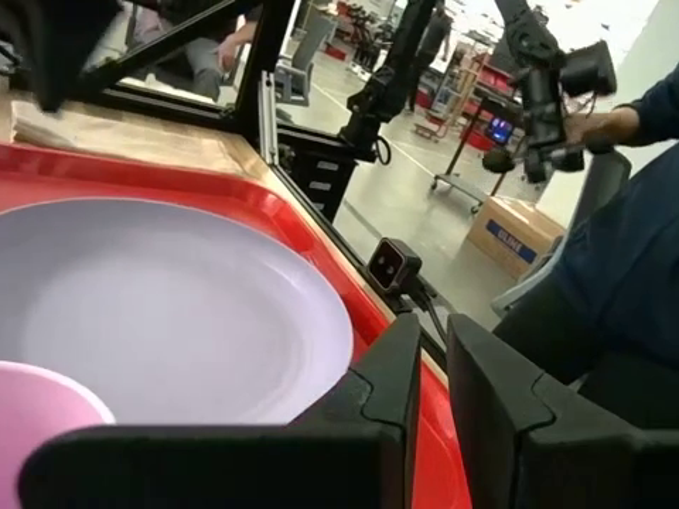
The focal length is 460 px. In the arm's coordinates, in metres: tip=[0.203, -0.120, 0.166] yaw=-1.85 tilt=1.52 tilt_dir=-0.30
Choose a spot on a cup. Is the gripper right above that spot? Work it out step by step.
Cup: at (12, 403)
Going straight down, the gripper lands: below the image
Error right in the image ≈ -0.118 m
Error up in the image ≈ 0.033 m
Image right, in the arm's axes = (cos(yaw), sin(yaw)) = (cos(-1.85), sin(-1.85)) = (-0.276, -0.961)
Image up, in the arm's axes = (-sin(yaw), cos(yaw)) = (0.961, -0.276)
Move = error right × image right + error up × image up = -0.118 × (-0.276, -0.961) + 0.033 × (0.961, -0.276) = (0.064, 0.104) m
Goal = tip + move = (0.203, -0.120) + (0.064, 0.104) = (0.267, -0.016) m
Length of the move = √(0.064² + 0.104²) = 0.122 m
Lined up (within 0.02 m)? 0.122 ≥ 0.02, so no
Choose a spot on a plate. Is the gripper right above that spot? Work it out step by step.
Plate: at (133, 294)
Going straight down, the gripper lands: below the image
Error right in the image ≈ -0.157 m
Error up in the image ≈ 0.207 m
Image right, in the arm's axes = (cos(yaw), sin(yaw)) = (cos(-1.85), sin(-1.85)) = (-0.276, -0.961)
Image up, in the arm's axes = (-sin(yaw), cos(yaw)) = (0.961, -0.276)
Move = error right × image right + error up × image up = -0.157 × (-0.276, -0.961) + 0.207 × (0.961, -0.276) = (0.242, 0.094) m
Goal = tip + move = (0.203, -0.120) + (0.242, 0.094) = (0.445, -0.026) m
Length of the move = √(0.242² + 0.094²) = 0.260 m
Lined up (within 0.02 m)? 0.260 ≥ 0.02, so no
